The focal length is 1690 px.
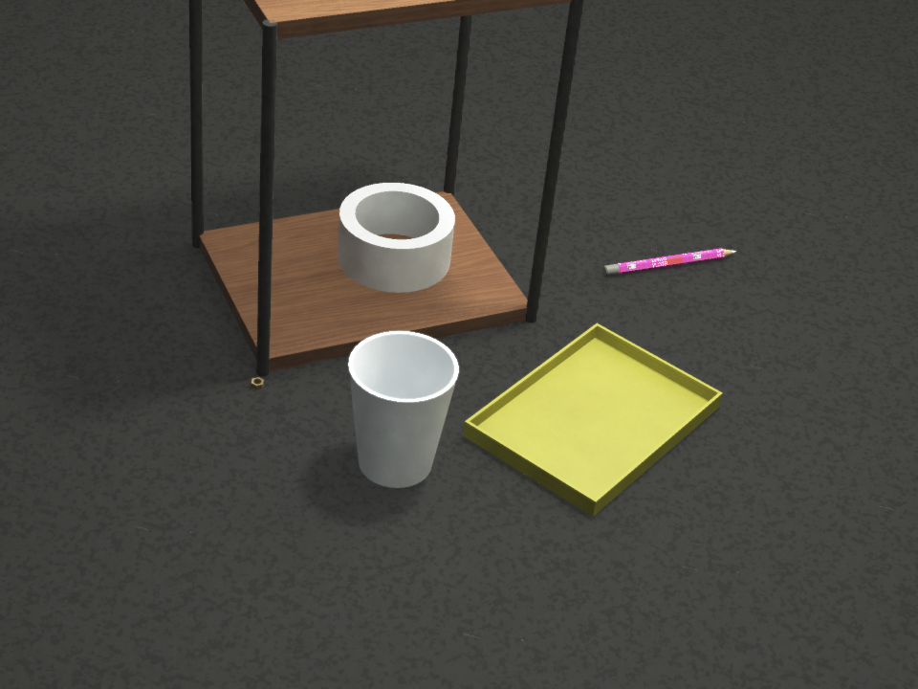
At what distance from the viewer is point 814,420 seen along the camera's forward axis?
1.441 meters

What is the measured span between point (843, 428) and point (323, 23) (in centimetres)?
56.0

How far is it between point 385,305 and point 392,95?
0.384 m

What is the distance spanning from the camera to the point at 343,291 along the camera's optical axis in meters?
1.500

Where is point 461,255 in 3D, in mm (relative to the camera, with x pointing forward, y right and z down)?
(1558, 2, -82)

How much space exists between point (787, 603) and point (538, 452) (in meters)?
0.235

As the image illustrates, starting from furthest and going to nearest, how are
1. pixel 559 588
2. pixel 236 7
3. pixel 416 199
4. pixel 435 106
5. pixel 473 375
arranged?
pixel 236 7
pixel 435 106
pixel 416 199
pixel 473 375
pixel 559 588

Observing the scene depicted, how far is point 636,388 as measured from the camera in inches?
57.06

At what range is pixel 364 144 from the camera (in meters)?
1.715

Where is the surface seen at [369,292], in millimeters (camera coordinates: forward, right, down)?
(1502, -79, -46)

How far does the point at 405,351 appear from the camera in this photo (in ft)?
4.366

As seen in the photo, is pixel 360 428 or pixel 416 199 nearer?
pixel 360 428

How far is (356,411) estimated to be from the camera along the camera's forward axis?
1.299m

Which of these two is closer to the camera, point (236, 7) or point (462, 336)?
point (462, 336)

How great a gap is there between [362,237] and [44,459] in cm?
34.2

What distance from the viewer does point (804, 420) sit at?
1.440m

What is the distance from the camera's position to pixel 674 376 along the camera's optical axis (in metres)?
1.458
